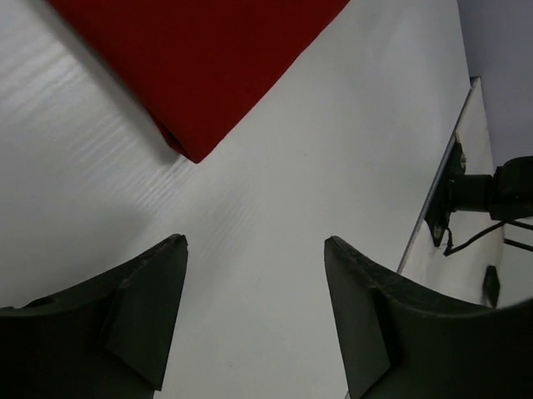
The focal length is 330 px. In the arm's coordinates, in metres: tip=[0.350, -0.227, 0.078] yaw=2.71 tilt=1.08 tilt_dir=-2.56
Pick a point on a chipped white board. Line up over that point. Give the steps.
Chipped white board: pixel (336, 154)
Spot straight below the gripper: (180, 228)
Error right in the picture ~ 0.169 m
Error up in the picture ~ 0.057 m
Picture right, in the arm's axes = (cos(yaw), sin(yaw)) = (cos(2.71), sin(2.71)) = (-0.908, 0.418)
Picture up, in the arm's axes = (-sin(yaw), cos(yaw)) = (-0.418, -0.908)
Move = error right * picture right + error up * picture up = 0.169 * (-0.908, 0.418) + 0.057 * (-0.418, -0.908) = (-0.177, 0.019) m
Target = tip + move = (0.350, -0.227) + (-0.177, 0.019) = (0.173, -0.208) m
Distance to move = sqrt((-0.177)**2 + 0.019**2) = 0.178 m
Already lined up (within 0.02 m)? 0.178 >= 0.02, so no
